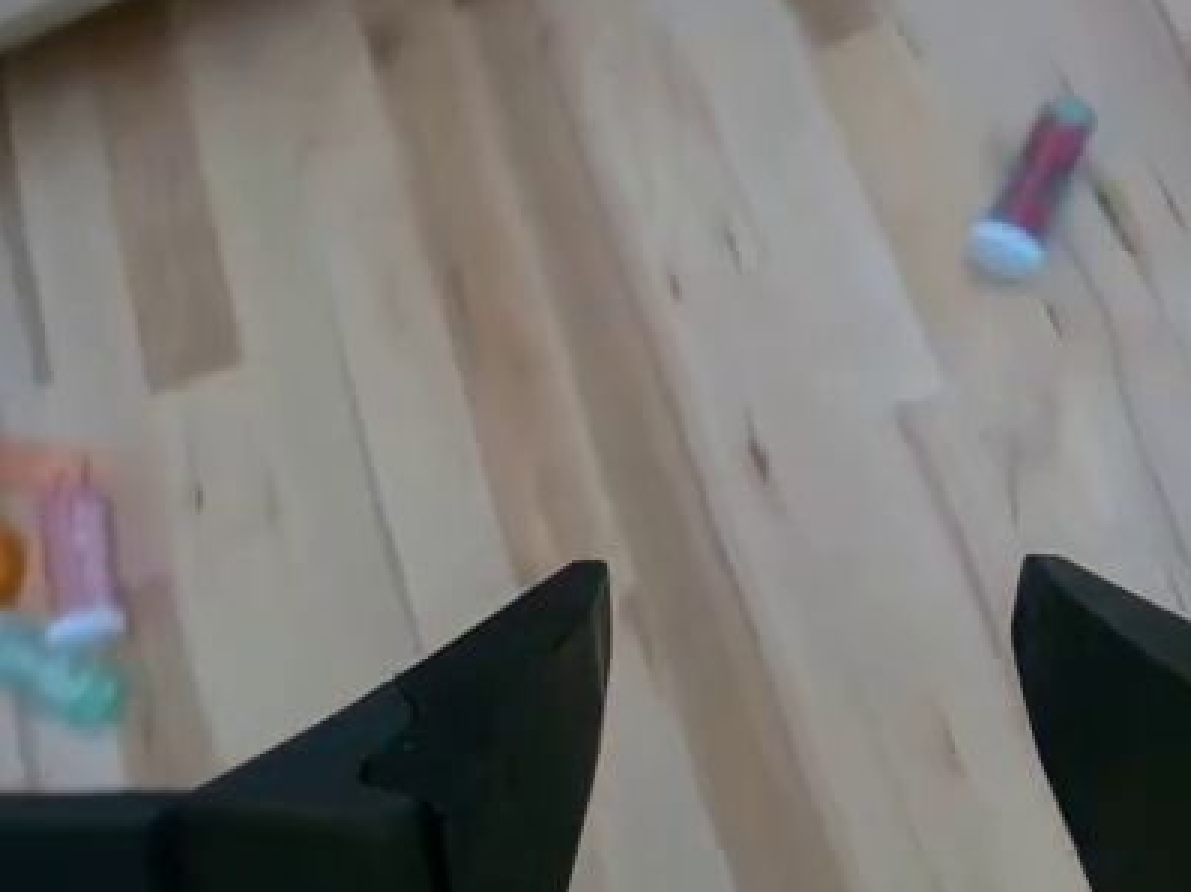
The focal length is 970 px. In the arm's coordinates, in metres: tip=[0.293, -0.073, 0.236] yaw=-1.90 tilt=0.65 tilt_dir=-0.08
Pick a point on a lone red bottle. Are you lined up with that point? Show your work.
Lone red bottle: pixel (1030, 184)
Going straight down, the gripper lands at: (887, 669)
Offset right in the picture ≈ 0.059 m
Offset up in the picture ≈ 0.169 m
Picture right, in the arm's axes = (cos(yaw), sin(yaw)) = (cos(-1.90), sin(-1.90)) = (-0.323, -0.946)
Picture up, in the arm's axes = (-sin(yaw), cos(yaw)) = (0.946, -0.323)
Move = offset right × picture right + offset up × picture up = 0.059 × (-0.323, -0.946) + 0.169 × (0.946, -0.323) = (0.141, -0.110) m
New position = tip + move = (0.293, -0.073) + (0.141, -0.110) = (0.434, -0.183) m
Distance to move = √(0.141² + (-0.110)²) = 0.179 m
Lined up (within 0.02 m)? 0.179 ≥ 0.02, so no
